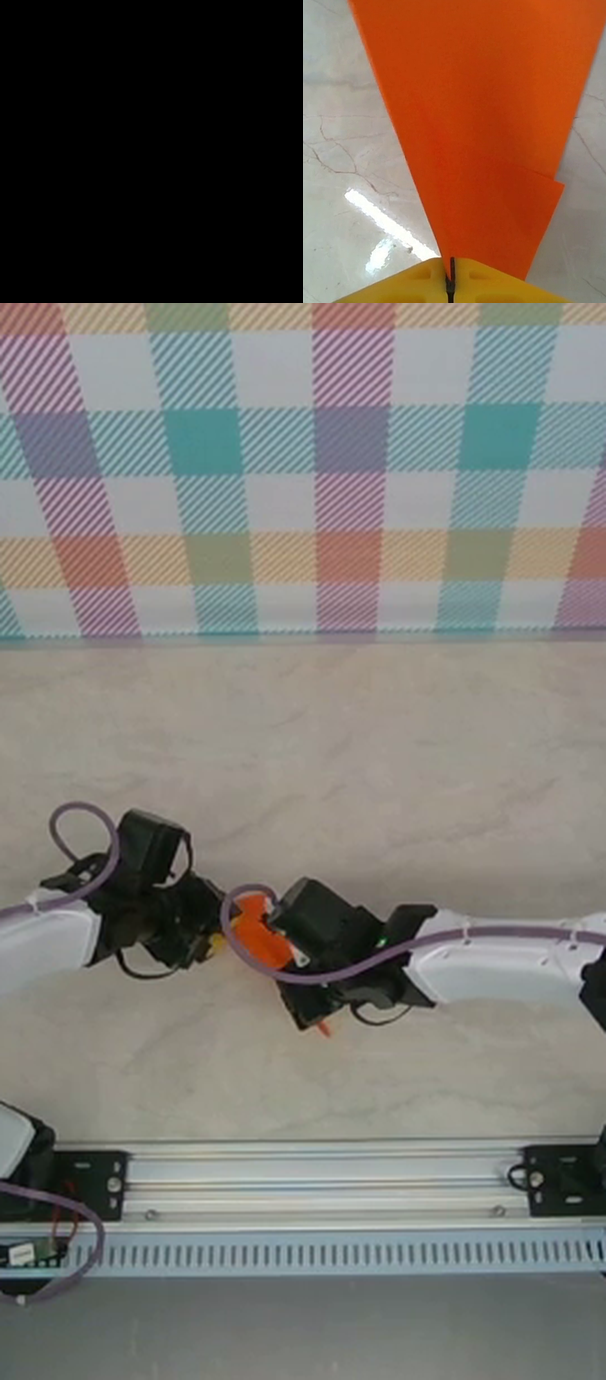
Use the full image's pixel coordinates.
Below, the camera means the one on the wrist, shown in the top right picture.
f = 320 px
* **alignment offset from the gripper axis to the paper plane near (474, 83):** 0.8 cm to the right, then 4.6 cm up
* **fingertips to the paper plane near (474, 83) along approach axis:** 4.6 cm
